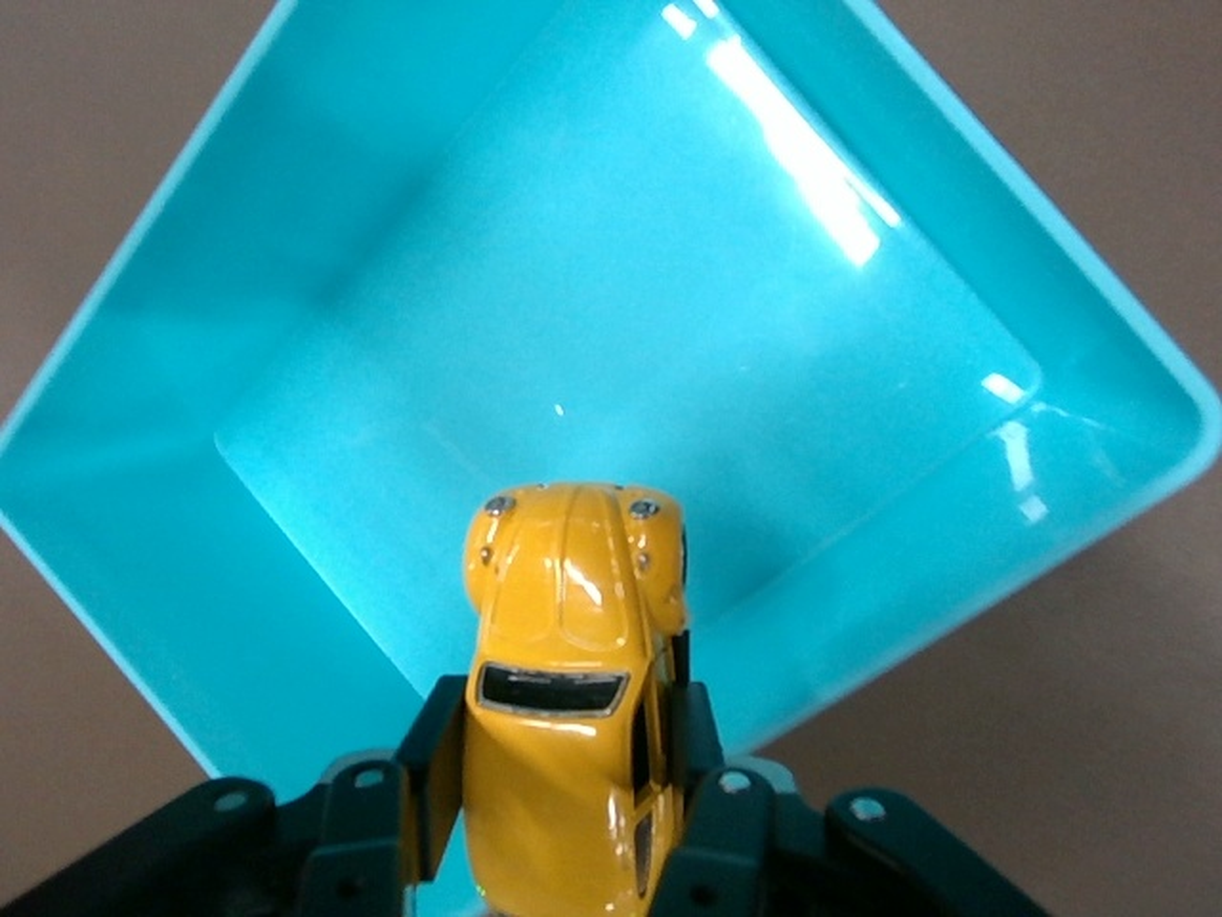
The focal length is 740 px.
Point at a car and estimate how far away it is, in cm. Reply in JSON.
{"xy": [564, 690], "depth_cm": 14.0}
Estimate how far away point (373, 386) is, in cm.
32.9
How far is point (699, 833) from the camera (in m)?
0.100
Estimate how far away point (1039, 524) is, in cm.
19.5
